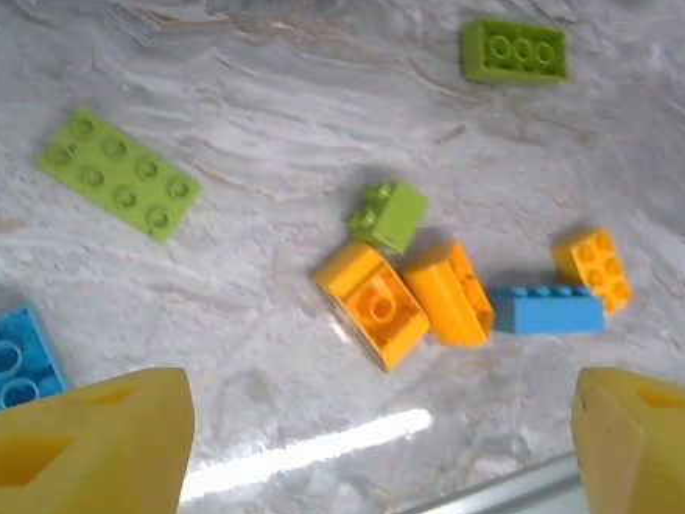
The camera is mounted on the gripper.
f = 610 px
In a Ken Burns effect going from the lime green lego at [91, 156] to the lime green brick at [388, 217], does the view drift right or left?
A: right
B: left
=> A: right
For a person standing opposite the camera and facing it, which side of the lime green brick at [388, 217] is the blue brick at [3, 366] on from their point of view, right or left?
A: left
B: right
=> B: right
Is the strip of image to the left of the blue brick at [3, 366] wider than the strip to its right?
A: yes
B: no
=> B: no
Compared with the lime green brick at [388, 217], does the blue brick at [3, 366] have more room between it and the photo's top edge?
A: yes
B: no
=> A: yes
